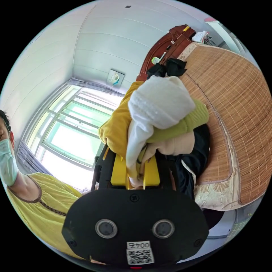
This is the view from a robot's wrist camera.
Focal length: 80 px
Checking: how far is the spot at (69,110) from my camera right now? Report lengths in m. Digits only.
1.36
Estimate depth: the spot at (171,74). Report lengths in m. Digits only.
0.75
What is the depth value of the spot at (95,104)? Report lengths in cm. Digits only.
164
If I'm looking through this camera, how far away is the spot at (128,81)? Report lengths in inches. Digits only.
63
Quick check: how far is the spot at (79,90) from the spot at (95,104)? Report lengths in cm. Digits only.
74
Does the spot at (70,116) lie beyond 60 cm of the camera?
yes
